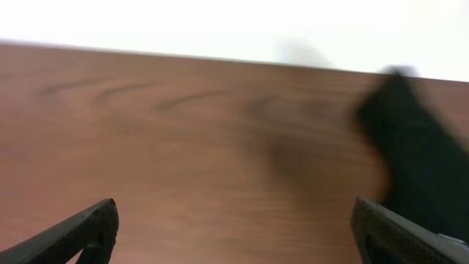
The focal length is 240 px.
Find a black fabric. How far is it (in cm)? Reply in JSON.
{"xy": [427, 160], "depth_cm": 30.2}
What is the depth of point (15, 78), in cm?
38.9
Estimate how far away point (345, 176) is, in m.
0.310
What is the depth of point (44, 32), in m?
0.397
